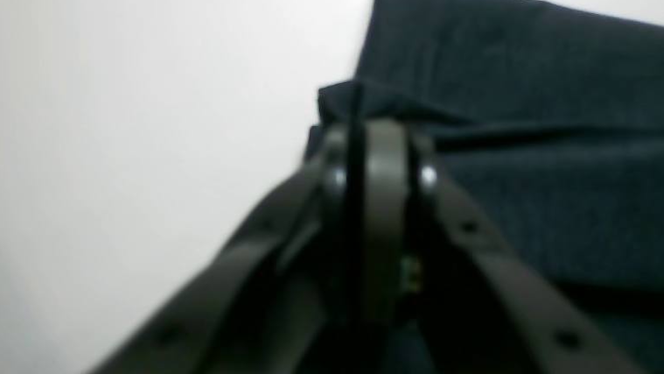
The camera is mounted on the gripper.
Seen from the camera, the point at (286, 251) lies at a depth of 8.3 centimetres.
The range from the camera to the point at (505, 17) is 15.5 centimetres.
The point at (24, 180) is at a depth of 16.0 centimetres.
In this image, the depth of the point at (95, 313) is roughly 15.9 centimetres.
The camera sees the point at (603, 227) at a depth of 15.0 centimetres.
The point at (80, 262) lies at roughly 15.9 centimetres from the camera.
